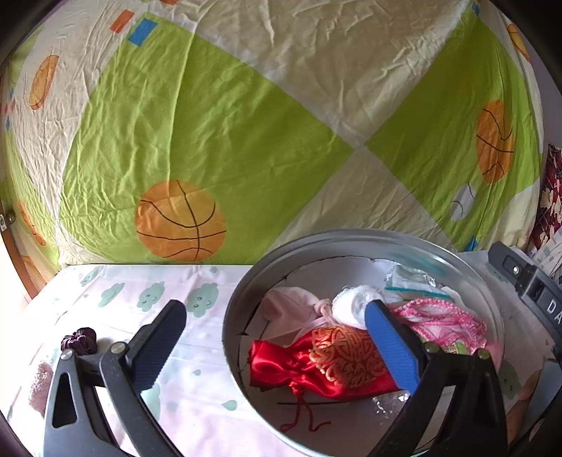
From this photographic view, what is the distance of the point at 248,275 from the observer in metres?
0.210

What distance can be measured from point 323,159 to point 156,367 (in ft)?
0.823

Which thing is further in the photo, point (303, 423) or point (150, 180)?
point (150, 180)

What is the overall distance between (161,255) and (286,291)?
231 millimetres

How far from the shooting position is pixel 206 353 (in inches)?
7.87

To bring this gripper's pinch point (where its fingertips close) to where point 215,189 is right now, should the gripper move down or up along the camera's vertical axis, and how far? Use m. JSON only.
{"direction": "up", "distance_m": 0.097}

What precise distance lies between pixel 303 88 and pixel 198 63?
12.3 centimetres

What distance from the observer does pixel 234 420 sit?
13.3 cm

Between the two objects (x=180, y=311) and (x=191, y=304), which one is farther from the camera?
(x=191, y=304)

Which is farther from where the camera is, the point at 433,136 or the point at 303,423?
the point at 433,136

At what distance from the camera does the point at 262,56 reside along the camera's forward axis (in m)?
0.168

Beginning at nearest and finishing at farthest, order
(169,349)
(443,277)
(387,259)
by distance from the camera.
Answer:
(169,349)
(443,277)
(387,259)

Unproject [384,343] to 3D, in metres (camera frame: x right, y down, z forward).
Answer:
(0.051, 0.048, 0.082)

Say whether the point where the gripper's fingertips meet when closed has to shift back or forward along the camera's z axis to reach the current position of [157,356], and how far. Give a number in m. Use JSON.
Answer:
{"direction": "back", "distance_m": 0.057}

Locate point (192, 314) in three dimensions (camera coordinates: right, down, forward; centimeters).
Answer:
(-10.7, 9.7, 25.2)

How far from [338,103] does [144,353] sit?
26.8 centimetres

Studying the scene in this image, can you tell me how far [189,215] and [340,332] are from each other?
9.16 inches

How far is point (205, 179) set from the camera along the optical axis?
0.244 m

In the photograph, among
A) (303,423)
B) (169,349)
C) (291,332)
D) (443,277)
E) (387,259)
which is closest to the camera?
(169,349)

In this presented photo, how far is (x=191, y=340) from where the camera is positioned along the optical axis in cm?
21.5

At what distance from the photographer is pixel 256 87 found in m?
0.187

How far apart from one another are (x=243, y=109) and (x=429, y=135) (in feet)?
0.842

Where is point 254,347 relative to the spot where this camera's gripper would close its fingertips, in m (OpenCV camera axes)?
(-0.014, 0.041, 0.007)

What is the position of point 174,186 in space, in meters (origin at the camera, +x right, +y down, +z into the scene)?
(-0.127, -0.068, 0.247)

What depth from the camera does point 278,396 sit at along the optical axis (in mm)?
122

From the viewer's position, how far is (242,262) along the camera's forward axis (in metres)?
0.341

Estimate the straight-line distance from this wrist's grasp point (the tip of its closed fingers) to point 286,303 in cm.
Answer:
8.5
